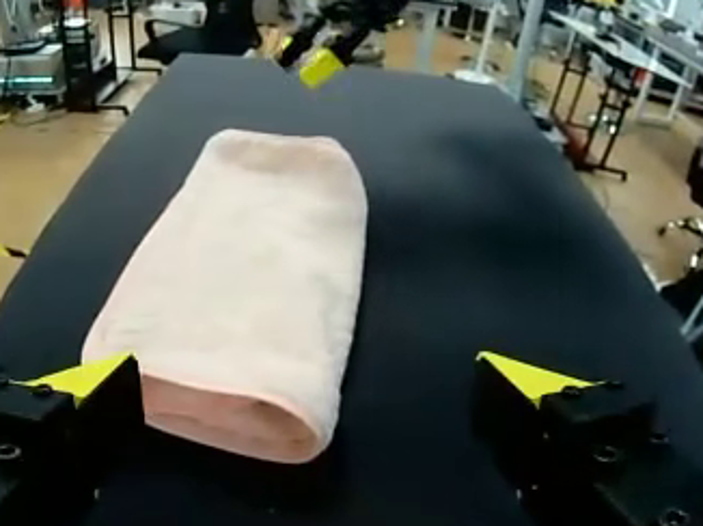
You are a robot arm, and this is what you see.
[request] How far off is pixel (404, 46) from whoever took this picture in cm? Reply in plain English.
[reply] 323 cm.
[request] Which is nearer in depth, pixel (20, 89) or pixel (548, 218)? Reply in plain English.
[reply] Pixel (548, 218) is nearer the lens.
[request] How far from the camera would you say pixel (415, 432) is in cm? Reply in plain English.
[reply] The camera is 31 cm from pixel (415, 432).
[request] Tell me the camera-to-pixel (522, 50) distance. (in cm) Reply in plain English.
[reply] It's 238 cm away.
